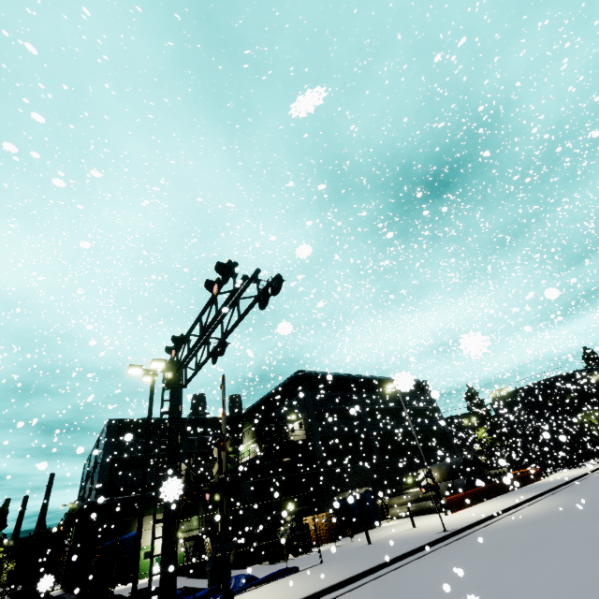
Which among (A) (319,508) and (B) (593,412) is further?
(B) (593,412)

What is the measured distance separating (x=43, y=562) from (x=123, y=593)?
33.0ft

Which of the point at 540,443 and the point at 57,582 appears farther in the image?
the point at 57,582

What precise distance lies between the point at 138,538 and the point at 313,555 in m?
12.4

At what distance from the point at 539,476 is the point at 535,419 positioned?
18804 millimetres

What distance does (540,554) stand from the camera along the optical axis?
31.6 ft

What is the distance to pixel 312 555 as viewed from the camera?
1930 cm

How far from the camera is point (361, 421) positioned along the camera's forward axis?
34688 millimetres

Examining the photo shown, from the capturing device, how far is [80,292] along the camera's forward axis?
8820mm

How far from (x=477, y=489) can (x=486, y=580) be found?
2054 centimetres

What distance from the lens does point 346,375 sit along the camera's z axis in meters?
35.2

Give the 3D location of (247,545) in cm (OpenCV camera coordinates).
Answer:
(-371, 1753, 2138)

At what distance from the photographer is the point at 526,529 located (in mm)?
13406

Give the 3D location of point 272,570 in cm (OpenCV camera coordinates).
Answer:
(-154, 1563, 1728)

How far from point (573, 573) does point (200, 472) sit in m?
37.7

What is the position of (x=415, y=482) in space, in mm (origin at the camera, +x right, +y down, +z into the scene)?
(13170, 20848, 34125)

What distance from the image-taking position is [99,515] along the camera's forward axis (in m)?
29.5

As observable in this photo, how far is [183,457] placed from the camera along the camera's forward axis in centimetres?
3650

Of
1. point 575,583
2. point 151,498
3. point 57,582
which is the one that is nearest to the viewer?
point 575,583

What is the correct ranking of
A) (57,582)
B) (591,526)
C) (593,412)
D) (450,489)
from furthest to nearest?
(57,582), (593,412), (450,489), (591,526)

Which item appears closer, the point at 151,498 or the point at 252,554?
the point at 252,554

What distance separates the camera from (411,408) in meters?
41.3

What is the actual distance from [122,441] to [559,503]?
39.5 meters
